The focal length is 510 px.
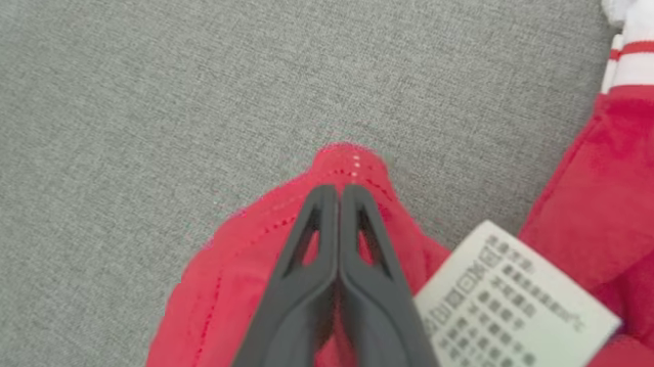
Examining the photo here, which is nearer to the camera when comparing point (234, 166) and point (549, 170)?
point (549, 170)

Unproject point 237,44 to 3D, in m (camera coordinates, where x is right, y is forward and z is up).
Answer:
(-0.037, 0.203, 0.057)

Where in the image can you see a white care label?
(508,332)

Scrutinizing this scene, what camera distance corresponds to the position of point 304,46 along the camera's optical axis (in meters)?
0.19

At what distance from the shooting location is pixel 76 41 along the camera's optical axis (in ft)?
0.74

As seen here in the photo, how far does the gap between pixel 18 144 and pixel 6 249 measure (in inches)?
1.78

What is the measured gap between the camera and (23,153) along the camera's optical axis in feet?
0.70

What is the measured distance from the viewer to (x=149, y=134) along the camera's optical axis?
0.20 m

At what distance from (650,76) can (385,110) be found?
82mm

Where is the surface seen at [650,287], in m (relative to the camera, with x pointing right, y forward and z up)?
(0.087, 0.131, -0.028)

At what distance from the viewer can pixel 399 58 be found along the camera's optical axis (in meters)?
0.18

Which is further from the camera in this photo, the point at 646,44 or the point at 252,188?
the point at 252,188

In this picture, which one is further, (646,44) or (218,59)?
(218,59)

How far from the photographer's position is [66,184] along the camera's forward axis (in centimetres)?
20.3

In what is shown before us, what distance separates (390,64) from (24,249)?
0.16 m

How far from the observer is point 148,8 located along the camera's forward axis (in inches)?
8.69

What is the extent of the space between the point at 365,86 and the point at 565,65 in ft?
0.23

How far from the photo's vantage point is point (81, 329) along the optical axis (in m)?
0.18
